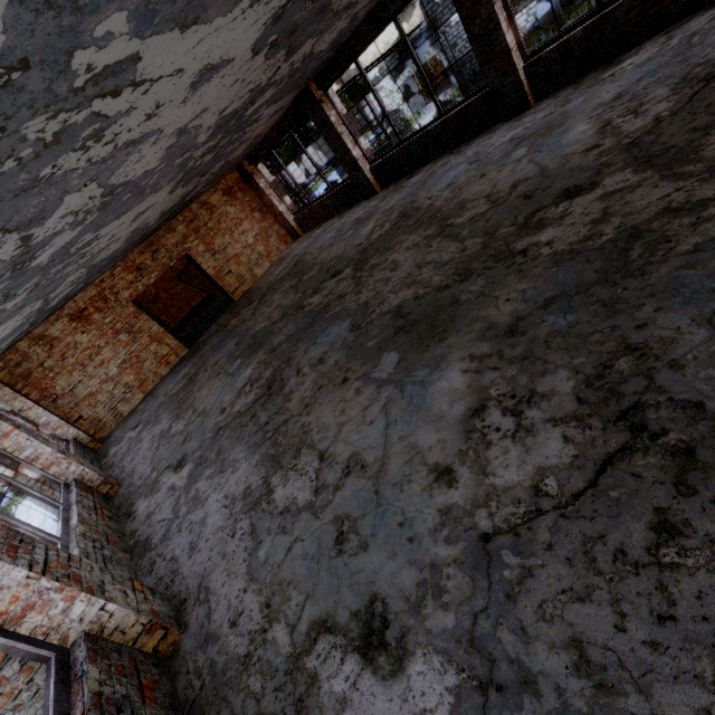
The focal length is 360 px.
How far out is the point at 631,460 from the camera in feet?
5.97

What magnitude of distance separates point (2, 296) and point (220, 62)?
4372 mm

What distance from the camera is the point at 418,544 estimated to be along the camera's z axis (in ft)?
7.26

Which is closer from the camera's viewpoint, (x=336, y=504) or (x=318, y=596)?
(x=318, y=596)

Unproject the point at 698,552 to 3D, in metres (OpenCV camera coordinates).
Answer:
(1.39, 0.79, 1.45)

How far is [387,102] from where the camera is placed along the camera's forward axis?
92.1 feet

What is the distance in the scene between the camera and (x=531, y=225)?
13.2ft

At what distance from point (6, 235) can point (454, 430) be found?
178 inches

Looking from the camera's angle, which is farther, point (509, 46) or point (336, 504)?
point (509, 46)

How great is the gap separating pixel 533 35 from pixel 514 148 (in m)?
20.0

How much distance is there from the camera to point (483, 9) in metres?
6.34

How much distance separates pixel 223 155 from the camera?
888 centimetres

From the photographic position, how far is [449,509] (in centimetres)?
224

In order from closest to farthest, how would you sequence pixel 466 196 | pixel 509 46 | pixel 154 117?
pixel 154 117 < pixel 466 196 < pixel 509 46

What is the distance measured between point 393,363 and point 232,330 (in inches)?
284

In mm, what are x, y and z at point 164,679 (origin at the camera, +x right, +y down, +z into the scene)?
(-1402, 2345, 2602)

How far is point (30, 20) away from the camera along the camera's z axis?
169 centimetres

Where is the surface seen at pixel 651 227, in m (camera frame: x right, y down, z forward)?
(2.35, -1.04, 2.86)

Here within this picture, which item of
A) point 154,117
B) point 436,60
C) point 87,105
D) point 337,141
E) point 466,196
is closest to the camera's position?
point 87,105

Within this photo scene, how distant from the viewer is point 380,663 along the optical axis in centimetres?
189

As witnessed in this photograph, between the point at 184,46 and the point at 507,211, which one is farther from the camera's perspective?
the point at 507,211

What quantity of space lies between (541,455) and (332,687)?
1.74 meters

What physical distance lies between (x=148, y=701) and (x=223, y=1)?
16.6ft
